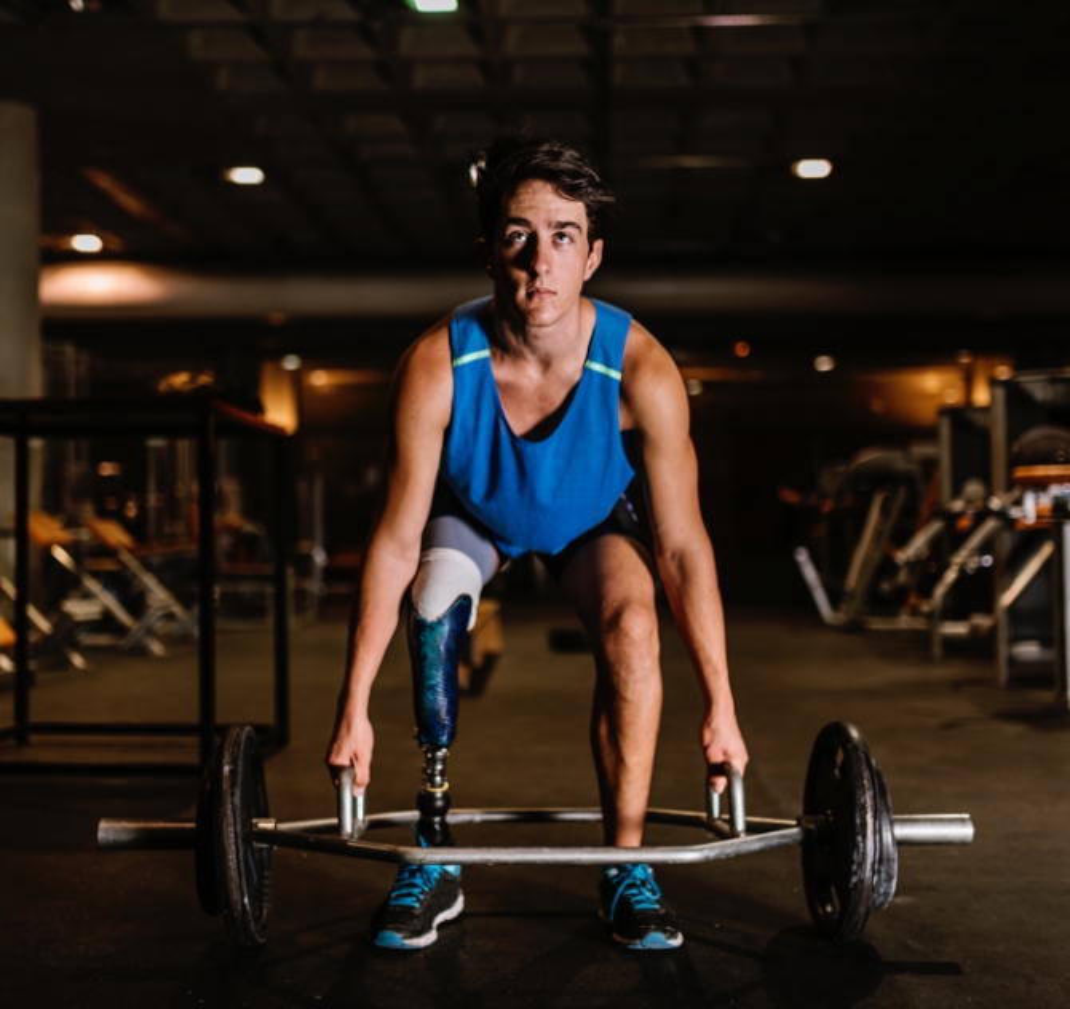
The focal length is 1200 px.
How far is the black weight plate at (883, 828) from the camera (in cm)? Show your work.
Edge pixels: (876, 763), (875, 910)
Physical span ≈ 19.6 cm
Span in pixels = √((876 - 875)² + (910 - 763)²) = 147 px
Depth = focal length · physical span / span in pixels = 1200 · 19.6 / 147 = 160.0 cm
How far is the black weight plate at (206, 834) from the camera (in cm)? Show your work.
Edge pixels: (208, 759), (210, 915)
Physical span ≈ 21.4 cm
Span in pixels = √((210 - 208)² + (915 - 759)²) = 156 px
Depth = focal length · physical span / span in pixels = 1200 · 21.4 / 156 = 164.6 cm
